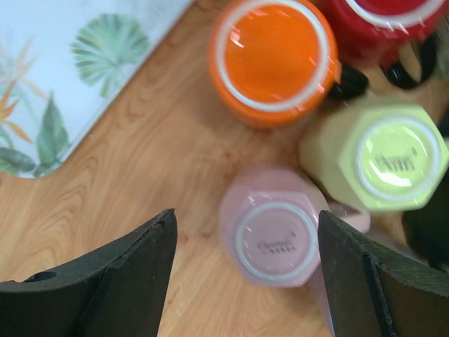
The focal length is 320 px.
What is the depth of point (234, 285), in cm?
30.5
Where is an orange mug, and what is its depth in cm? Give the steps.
Pixel: (277, 71)
Opposite edges: (213, 82), (332, 34)
Apparent size = √((332 - 213)² + (82 - 34)²) = 128 px
Real size ≈ 8.0 cm
Depth = focal length × real size / apparent size = 320 × 8.0 / 128 = 20.0 cm
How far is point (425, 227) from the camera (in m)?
0.26
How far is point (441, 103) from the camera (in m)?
0.28
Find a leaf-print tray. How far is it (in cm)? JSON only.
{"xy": [36, 59], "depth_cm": 28.1}
